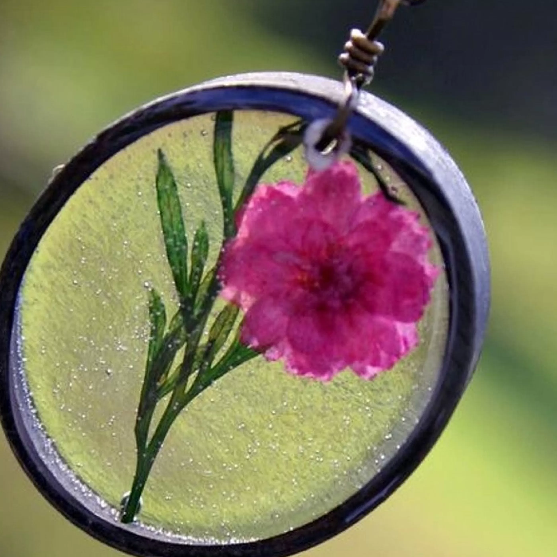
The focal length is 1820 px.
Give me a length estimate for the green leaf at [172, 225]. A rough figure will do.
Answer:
Approx. 0.01 metres
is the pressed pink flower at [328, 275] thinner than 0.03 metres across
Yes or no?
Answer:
Yes
